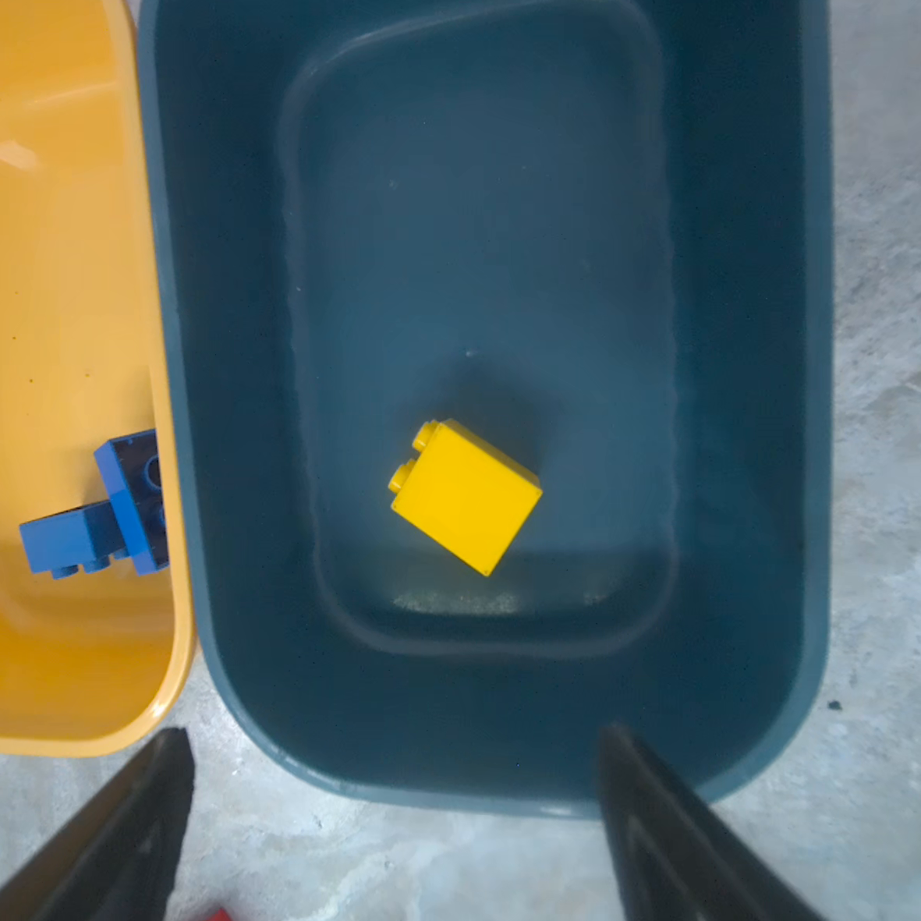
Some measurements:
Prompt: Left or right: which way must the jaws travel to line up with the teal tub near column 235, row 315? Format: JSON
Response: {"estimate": "left"}

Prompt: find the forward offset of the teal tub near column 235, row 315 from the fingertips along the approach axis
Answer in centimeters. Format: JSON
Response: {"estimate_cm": 11.3}

